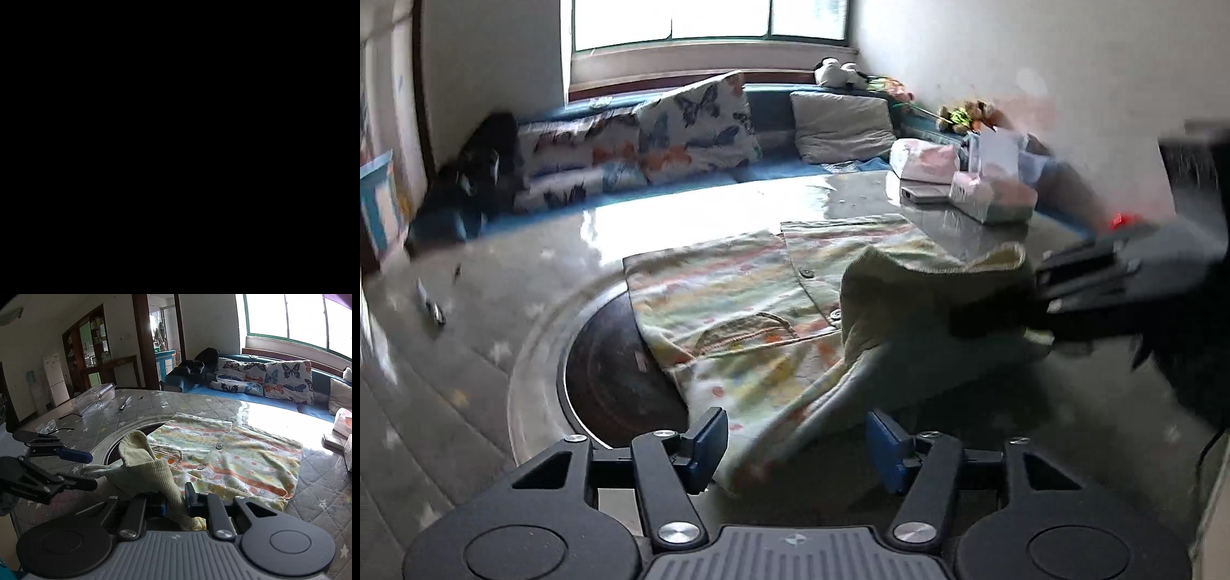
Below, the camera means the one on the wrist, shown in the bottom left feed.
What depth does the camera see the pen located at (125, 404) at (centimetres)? Approximately 59.3 centimetres.
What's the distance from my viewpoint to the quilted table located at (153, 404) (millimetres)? Depth: 571 millimetres.
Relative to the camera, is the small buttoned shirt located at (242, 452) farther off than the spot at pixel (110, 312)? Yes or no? No.
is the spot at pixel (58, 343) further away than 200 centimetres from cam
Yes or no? Yes.
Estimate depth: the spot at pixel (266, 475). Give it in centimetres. Estimated at 24.2 centimetres.
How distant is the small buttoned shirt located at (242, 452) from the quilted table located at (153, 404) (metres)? Somewhere around 0.377 metres.
